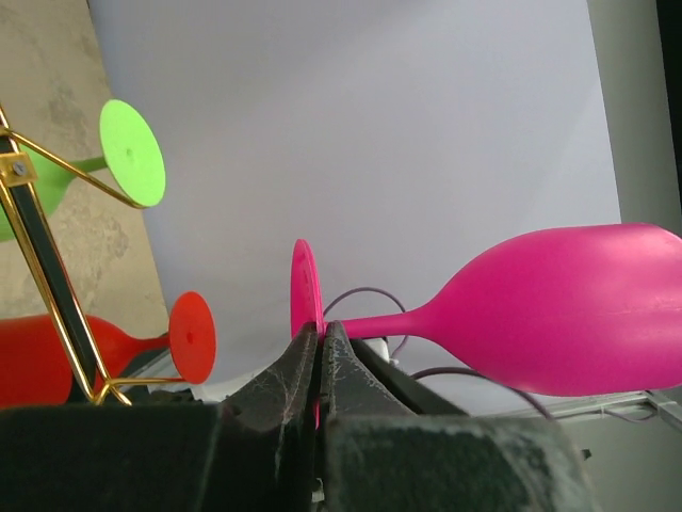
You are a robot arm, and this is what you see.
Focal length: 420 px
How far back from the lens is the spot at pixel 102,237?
696 mm
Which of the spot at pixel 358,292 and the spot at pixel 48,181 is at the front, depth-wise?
the spot at pixel 48,181
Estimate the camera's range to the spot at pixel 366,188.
830 mm
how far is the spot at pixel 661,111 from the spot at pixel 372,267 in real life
840 mm
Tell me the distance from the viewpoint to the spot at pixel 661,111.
1015 mm
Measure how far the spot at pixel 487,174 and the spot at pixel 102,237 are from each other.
705 mm
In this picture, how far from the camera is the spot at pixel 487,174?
800 mm
